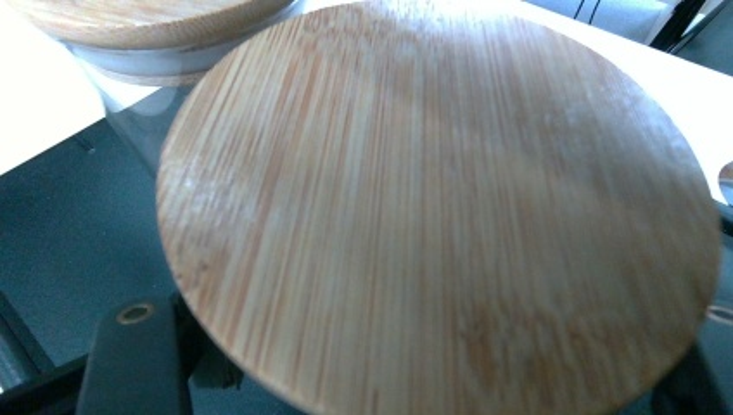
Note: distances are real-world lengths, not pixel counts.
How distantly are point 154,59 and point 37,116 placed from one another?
0.548 feet

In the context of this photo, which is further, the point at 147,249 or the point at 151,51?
the point at 147,249

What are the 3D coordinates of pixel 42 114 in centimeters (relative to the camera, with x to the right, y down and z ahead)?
(-16.2, -4.6, 18.7)

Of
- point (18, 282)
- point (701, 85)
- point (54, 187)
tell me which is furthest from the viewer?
point (701, 85)

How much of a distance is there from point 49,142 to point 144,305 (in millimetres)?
160

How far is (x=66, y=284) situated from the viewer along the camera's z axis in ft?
0.42

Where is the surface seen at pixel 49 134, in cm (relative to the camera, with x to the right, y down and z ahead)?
(-15.2, -3.5, 17.9)

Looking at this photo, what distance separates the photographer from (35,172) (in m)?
0.15

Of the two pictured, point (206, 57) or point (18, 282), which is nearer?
point (206, 57)

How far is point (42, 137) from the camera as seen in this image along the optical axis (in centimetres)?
17.8

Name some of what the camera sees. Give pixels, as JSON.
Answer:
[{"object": "round bamboo lid", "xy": [441, 215]}]

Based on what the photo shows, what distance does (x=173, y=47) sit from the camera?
71mm

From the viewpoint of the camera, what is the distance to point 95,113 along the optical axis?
18.7cm

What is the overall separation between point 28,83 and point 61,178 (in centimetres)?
9.1

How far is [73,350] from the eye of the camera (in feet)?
0.36

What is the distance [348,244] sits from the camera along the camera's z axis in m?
0.04

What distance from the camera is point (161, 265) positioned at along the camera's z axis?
0.13 meters

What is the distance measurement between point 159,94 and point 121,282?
7.6 centimetres
